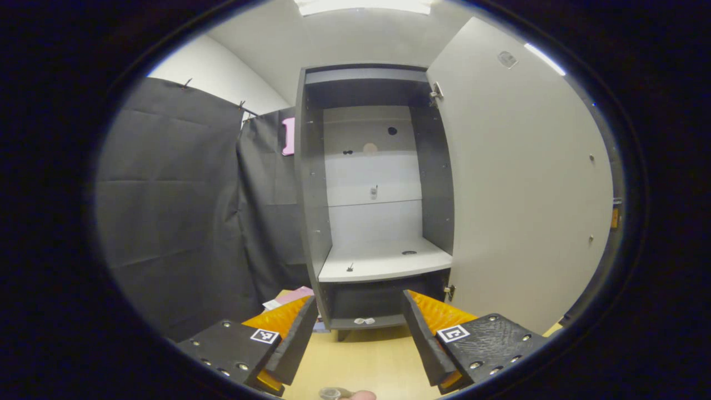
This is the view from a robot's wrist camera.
Operator: Looking at this photo, what's the depth of pixel (359,179) (meters)? Just the number.
Robot: 0.687
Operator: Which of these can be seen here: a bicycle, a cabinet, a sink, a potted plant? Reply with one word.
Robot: Cabinet
Operator: What is the depth separation between pixel (265,326) and pixel (240,110), the farther of the two (meters)? Just the number.
Robot: 1.079
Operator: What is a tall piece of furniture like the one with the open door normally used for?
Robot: It is normally used for storing things.
Operator: I want the one farther from the camera, pixel (381,221) or the point at (382,259).
Robot: pixel (381,221)
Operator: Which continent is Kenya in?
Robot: Africa
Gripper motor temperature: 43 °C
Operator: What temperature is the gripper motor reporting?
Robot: 43 °C
Operator: Camera-to-pixel (335,110) range (meters)? Just the number.
Robot: 0.663
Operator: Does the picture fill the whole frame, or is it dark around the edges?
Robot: It is dark around the edges, with the scene showing inside a rounded fisheye view.
